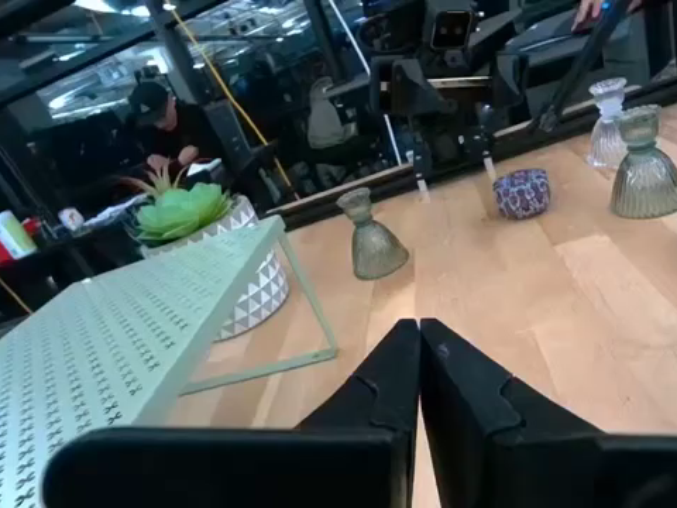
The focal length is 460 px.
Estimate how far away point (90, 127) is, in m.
3.03
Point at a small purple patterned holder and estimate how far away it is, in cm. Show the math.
Location: (519, 188)
Edge pixels: (497, 200), (549, 187)
Apparent size = √((549 - 497)² + (200 - 187)²) = 54 px
Physical size ≈ 5.8 cm
Depth = focal length × physical size / apparent size = 460 × 5.8 / 54 = 49.4 cm
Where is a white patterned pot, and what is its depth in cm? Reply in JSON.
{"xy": [263, 298], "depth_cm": 53.1}
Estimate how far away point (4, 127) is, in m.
3.02
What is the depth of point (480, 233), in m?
0.54
